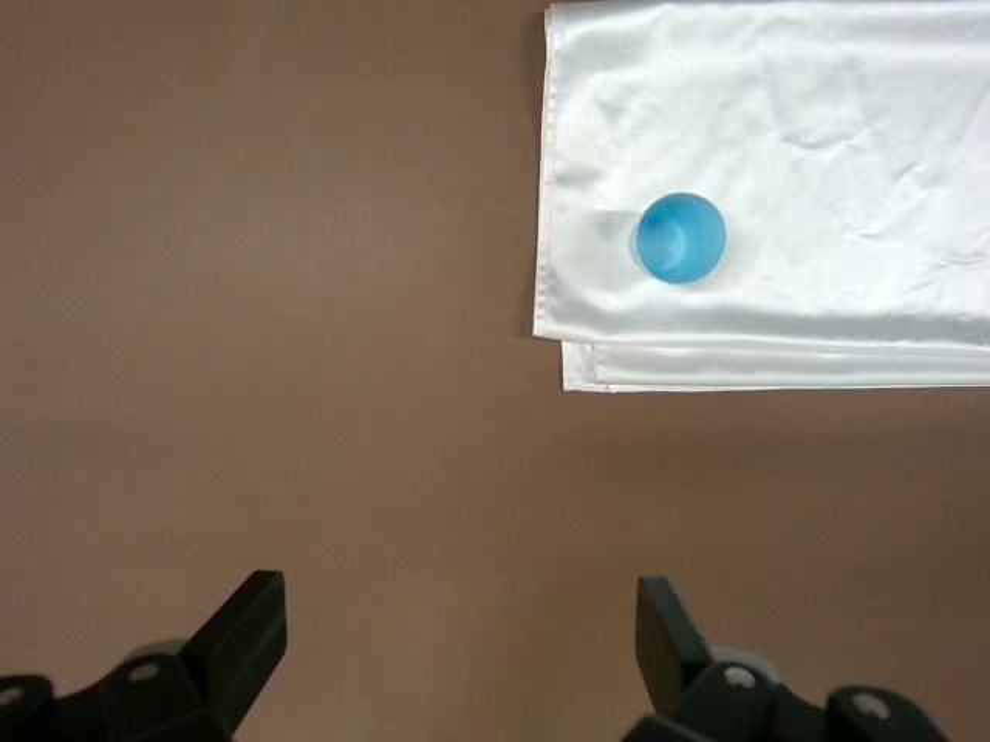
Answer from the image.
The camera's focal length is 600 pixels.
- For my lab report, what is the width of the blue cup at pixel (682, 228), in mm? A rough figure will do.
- The width across the blue cup at pixel (682, 228) works out to 77 millimetres.
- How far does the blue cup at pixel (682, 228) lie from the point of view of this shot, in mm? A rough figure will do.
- The blue cup at pixel (682, 228) has a depth from the camera of 526 millimetres.
